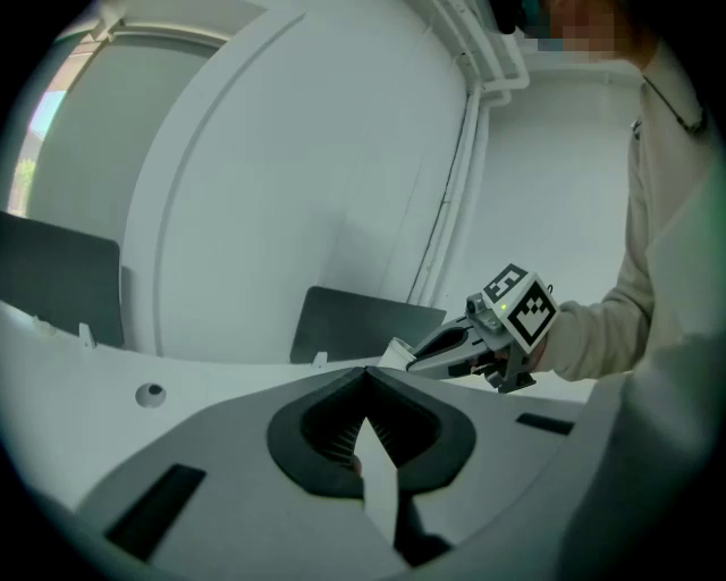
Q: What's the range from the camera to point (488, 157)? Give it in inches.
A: roughly 34.7 inches
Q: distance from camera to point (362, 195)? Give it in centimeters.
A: roughly 55.4 centimeters
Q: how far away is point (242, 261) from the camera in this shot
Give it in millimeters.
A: roughly 391 millimeters
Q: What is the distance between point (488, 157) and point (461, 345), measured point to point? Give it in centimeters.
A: roughly 143.2 centimeters
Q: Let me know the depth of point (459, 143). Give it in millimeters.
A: roughly 786 millimeters
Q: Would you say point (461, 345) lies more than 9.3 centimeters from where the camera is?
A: yes
